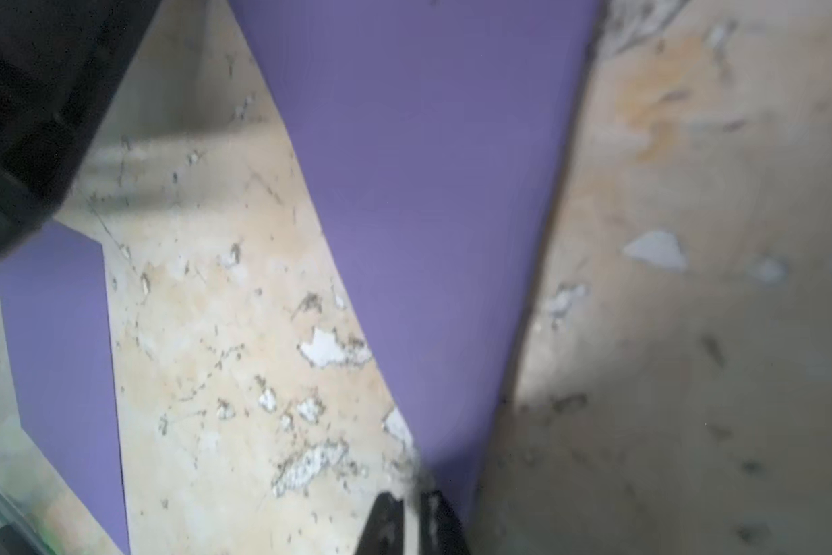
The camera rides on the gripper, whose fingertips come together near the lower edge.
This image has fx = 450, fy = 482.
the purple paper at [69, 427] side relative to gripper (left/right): left
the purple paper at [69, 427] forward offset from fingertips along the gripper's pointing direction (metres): 0.11
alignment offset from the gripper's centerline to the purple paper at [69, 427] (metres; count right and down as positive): -0.17, 0.09
